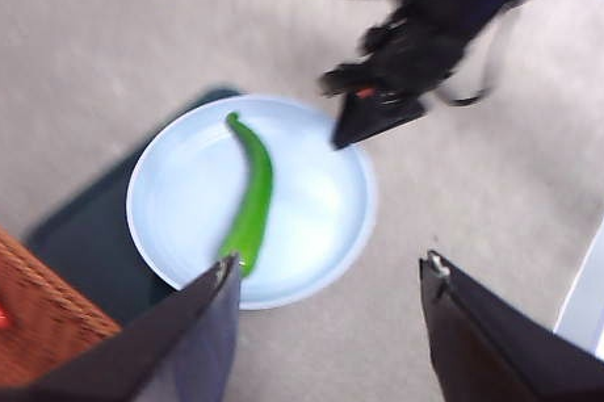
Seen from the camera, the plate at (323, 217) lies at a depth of 57.0 centimeters.
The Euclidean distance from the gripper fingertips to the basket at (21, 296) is 40.7 centimeters.
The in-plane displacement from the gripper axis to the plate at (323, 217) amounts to 0.9 centimeters left and 18.6 centimeters down.
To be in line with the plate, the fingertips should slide 0.9 centimeters left.
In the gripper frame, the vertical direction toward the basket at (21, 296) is down.
